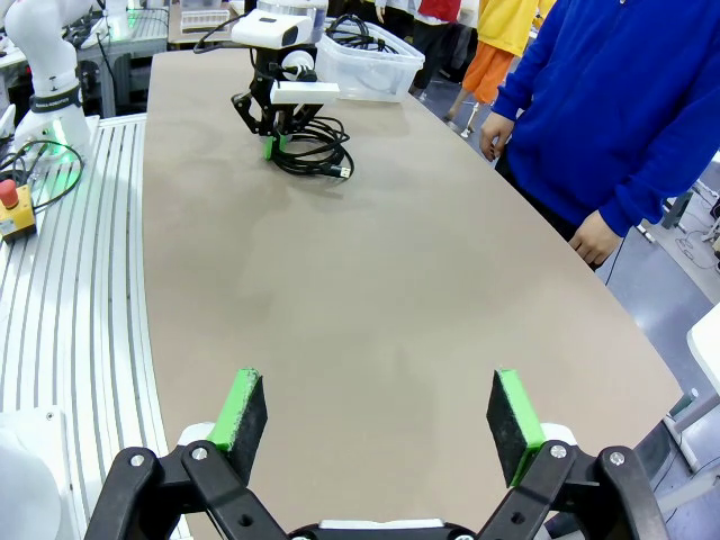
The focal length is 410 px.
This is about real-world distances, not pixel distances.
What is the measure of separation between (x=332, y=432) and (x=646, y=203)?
700 mm

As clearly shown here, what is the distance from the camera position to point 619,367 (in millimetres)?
436

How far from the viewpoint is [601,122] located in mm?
666

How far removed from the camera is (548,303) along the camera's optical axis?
0.489m

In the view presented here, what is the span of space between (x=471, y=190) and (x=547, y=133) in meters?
0.323

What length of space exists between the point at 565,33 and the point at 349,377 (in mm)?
836

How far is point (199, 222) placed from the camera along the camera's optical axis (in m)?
0.460

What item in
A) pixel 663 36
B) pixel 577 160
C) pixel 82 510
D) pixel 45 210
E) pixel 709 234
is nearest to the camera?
pixel 82 510

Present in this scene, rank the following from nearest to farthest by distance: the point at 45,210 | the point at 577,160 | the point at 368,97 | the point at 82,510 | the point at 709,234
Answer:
1. the point at 82,510
2. the point at 45,210
3. the point at 577,160
4. the point at 368,97
5. the point at 709,234

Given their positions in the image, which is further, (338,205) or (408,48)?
(408,48)

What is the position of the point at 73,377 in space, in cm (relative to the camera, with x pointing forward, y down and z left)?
(42.7, 12.6, 37.5)

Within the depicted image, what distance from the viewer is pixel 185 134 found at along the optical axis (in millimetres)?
593

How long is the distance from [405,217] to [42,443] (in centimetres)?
55.5

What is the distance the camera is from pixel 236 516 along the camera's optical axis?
70 mm

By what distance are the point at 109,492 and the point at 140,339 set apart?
488 mm

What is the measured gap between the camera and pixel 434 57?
2.982m

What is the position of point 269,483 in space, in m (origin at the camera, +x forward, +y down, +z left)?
(0.280, 0.155, 0.070)

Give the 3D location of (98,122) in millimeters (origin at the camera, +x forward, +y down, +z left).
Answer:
(854, -417, 690)

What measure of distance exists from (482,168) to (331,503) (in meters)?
0.620

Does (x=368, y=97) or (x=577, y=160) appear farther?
(x=368, y=97)

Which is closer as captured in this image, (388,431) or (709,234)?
(388,431)

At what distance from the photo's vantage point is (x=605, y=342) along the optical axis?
46.2 centimetres

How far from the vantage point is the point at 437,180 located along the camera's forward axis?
635 millimetres
